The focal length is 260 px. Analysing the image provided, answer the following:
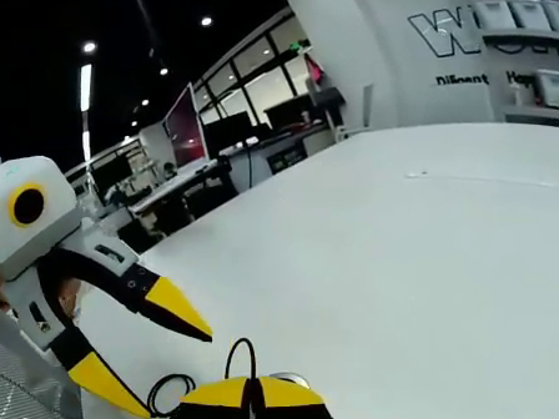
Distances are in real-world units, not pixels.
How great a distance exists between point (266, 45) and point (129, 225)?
313.1 centimetres

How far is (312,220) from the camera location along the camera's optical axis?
0.398m

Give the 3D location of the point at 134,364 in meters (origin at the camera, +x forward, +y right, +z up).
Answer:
(0.204, -0.147, -0.156)

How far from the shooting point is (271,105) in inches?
146.25

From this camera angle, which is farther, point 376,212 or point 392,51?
point 392,51

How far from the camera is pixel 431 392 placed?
0.107 m

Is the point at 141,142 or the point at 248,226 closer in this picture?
the point at 248,226

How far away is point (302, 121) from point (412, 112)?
1.179m

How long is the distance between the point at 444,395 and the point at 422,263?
5.27 inches

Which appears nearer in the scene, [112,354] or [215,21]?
[112,354]

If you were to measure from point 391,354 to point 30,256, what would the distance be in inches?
9.90

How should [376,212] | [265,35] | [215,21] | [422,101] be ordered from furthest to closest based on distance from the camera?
[265,35]
[215,21]
[422,101]
[376,212]

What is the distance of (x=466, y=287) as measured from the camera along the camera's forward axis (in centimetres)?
16.9

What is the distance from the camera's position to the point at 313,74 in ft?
7.512

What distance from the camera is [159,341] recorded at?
23.4cm

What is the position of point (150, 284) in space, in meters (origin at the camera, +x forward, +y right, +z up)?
(0.145, -0.080, -0.046)

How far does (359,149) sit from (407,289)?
26.15 inches

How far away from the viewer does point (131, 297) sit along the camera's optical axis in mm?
138

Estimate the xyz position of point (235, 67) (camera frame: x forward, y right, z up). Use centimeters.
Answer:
(380.7, -64.9, 232.8)

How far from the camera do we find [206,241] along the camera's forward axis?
474mm

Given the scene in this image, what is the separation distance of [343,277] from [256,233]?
0.678 ft

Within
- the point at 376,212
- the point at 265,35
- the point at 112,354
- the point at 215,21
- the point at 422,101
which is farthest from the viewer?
the point at 265,35

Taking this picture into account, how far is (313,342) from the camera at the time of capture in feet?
0.589
